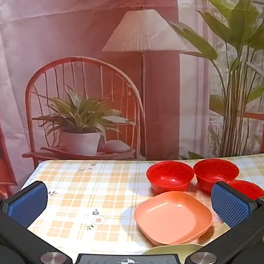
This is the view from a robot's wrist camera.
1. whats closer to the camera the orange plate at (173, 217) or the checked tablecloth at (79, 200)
The orange plate
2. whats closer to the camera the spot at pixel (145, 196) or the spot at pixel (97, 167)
The spot at pixel (145, 196)
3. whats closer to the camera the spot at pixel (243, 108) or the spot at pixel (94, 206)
The spot at pixel (94, 206)
